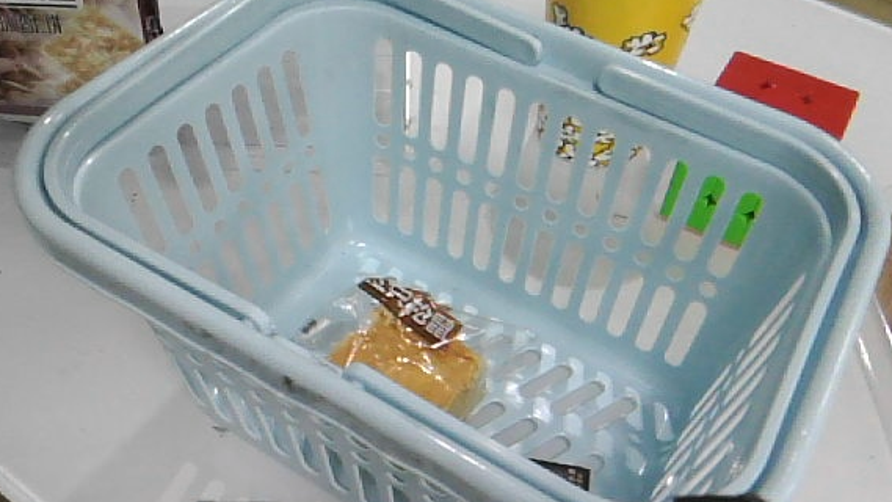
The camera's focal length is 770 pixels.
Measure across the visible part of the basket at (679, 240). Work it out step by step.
Real size ~ 30.8 cm
Edge pixels: (49, 116), (813, 426)
Apparent size = sqrt((813 - 49)**2 + (426 - 116)**2) = 824 px
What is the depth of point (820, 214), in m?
0.332
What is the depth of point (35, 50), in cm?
53.9
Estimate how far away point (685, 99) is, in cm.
34.9
